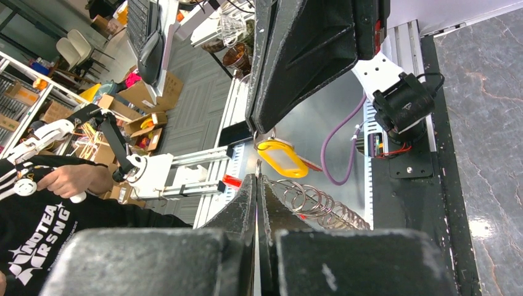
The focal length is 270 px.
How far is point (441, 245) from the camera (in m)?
0.415
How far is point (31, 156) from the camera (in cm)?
72.2
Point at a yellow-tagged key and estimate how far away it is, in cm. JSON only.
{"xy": [277, 152], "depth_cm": 16.7}
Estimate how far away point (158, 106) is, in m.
2.899
